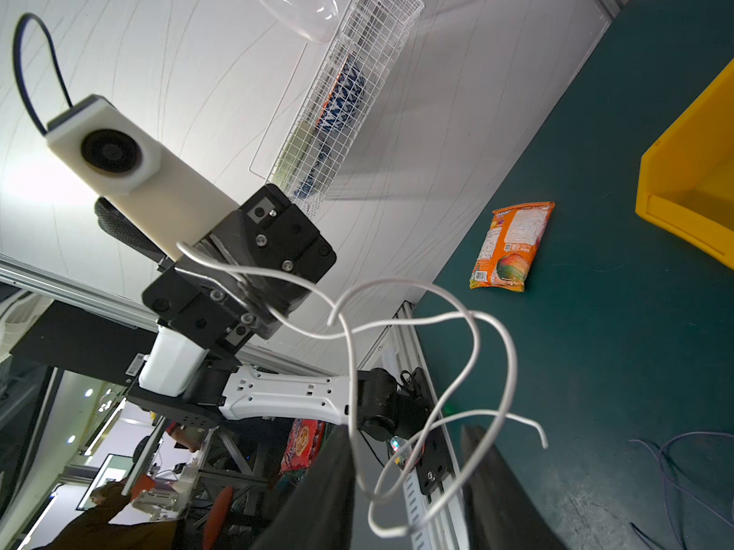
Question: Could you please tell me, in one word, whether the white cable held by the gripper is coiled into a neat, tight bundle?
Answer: No

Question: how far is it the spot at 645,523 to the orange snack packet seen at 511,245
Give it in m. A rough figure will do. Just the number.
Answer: 0.35

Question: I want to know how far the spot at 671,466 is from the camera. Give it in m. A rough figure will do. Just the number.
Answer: 0.24

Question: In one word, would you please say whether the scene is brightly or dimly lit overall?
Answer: Brightly

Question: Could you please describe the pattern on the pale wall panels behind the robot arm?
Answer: Thin, wavy lines

